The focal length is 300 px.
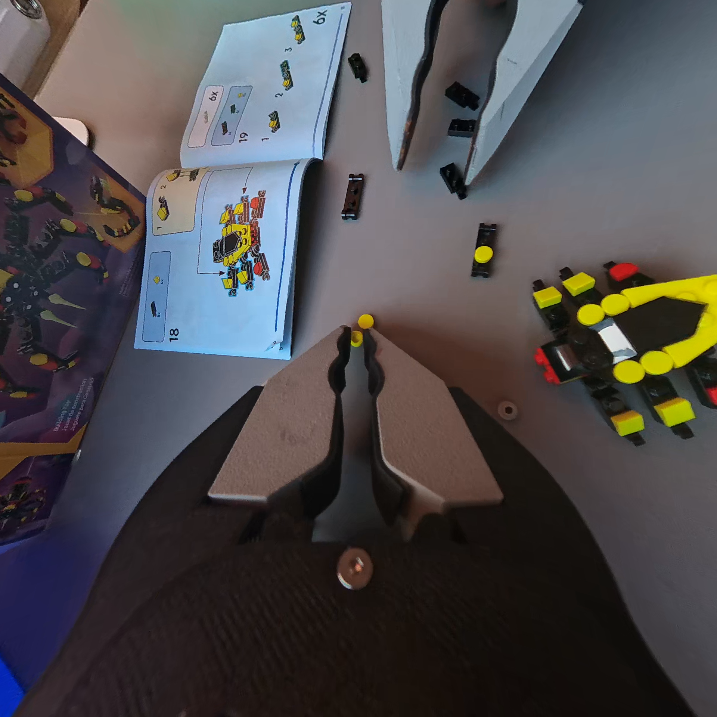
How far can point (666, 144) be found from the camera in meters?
0.15

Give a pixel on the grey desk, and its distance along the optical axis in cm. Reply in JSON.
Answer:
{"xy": [407, 279], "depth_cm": 15.8}

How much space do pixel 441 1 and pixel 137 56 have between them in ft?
0.89

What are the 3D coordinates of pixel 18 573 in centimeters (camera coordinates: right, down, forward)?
(-18.5, 11.6, 16.3)

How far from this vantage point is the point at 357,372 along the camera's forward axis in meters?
0.15

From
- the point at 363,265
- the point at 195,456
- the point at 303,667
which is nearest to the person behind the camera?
the point at 303,667

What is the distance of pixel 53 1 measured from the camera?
0.18m

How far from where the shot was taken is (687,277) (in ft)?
0.43

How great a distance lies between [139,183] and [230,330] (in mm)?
149

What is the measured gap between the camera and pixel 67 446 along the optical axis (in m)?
0.17

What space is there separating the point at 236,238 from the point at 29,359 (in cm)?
11.5

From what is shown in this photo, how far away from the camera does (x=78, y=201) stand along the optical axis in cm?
15.2

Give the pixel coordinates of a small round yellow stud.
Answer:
[356,337]

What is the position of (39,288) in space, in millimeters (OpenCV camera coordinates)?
(-152, -33, 143)

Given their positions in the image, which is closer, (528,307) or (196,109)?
(528,307)

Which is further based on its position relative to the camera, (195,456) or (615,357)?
(615,357)

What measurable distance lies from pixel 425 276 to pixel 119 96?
0.30 metres

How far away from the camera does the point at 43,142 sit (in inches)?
5.34

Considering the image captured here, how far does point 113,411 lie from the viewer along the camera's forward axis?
0.576ft
